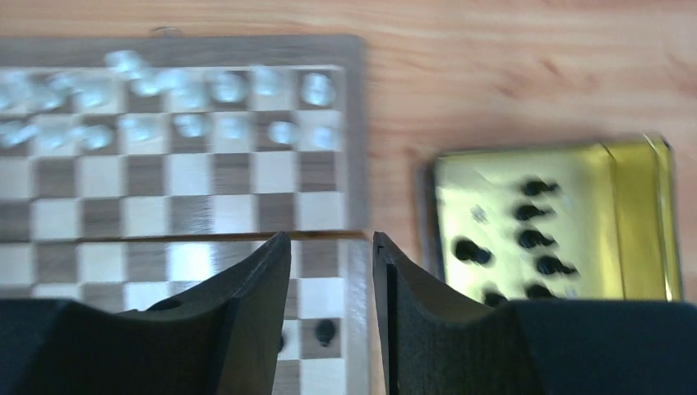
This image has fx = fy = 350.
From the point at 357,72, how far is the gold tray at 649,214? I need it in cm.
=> Roughly 24.4 centimeters
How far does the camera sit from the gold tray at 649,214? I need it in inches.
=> Roughly 10.4 inches
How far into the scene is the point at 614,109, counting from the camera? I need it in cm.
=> Roughly 30.0 centimeters
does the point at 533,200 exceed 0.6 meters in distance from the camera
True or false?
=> False
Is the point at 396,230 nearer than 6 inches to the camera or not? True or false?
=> False
